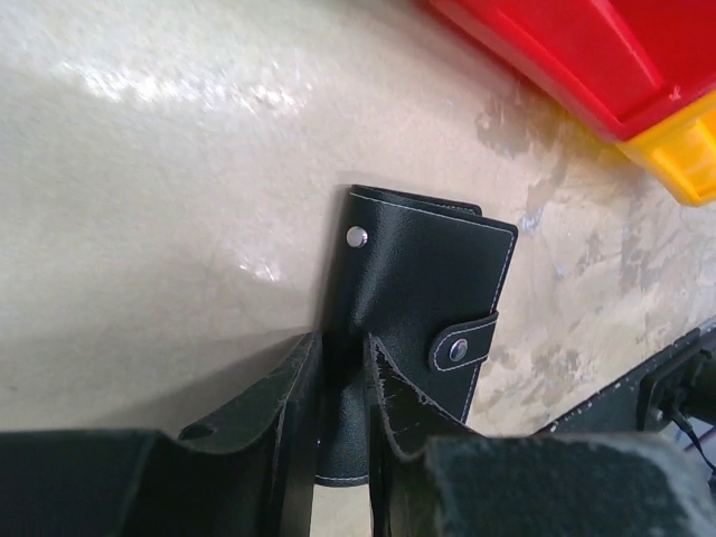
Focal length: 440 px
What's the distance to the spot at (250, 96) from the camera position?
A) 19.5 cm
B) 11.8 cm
B) 11.8 cm
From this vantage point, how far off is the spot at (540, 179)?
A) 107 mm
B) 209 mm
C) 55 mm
B) 209 mm
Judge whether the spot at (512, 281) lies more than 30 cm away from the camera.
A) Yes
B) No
B) No
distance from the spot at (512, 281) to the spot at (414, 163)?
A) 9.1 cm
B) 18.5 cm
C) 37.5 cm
A) 9.1 cm
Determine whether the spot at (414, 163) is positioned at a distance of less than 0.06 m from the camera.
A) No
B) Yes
A) No
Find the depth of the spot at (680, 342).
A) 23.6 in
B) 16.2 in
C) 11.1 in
B) 16.2 in
